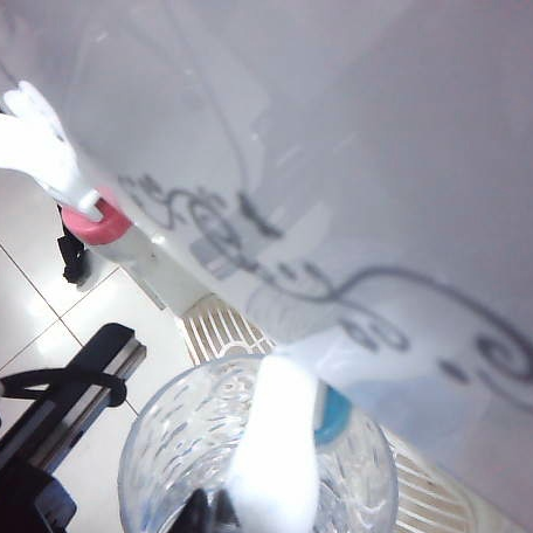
### how far is the plastic mug located at <181, 450> away from the gripper tips
[A] 164 mm [B] 98 mm
[B] 98 mm

